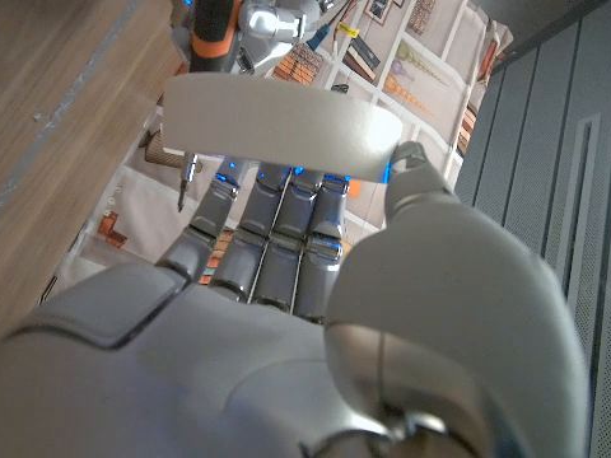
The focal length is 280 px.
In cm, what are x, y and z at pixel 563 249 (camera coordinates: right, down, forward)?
(108.6, 8.4, 128.8)

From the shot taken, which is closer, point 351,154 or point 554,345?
point 554,345

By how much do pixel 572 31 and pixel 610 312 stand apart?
5.210 feet

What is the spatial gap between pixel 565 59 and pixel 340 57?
171.0 cm

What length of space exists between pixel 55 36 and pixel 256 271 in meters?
0.34

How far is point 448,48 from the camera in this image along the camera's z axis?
0.98 metres

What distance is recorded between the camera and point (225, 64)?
0.664ft

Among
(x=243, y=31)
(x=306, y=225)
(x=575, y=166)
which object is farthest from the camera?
(x=575, y=166)

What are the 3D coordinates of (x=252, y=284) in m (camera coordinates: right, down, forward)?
(-0.023, 0.022, 0.119)

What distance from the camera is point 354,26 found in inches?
33.30

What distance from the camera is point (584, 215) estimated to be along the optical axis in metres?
1.29

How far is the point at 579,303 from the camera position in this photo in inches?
45.38

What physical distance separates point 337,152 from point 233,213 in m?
0.59

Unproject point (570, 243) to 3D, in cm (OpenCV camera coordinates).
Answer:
(110.3, 5.9, 127.4)

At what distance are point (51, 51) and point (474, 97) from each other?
3.683ft

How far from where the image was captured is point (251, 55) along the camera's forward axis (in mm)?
278

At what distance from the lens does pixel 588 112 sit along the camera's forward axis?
1.49 meters

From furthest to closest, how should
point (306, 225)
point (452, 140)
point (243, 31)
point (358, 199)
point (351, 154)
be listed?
1. point (452, 140)
2. point (358, 199)
3. point (243, 31)
4. point (306, 225)
5. point (351, 154)

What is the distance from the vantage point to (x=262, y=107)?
0.09 metres

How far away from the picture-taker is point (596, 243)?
1204 mm

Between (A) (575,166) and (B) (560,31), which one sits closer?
(A) (575,166)

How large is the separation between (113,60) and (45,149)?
152mm

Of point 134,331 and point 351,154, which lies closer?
point 134,331
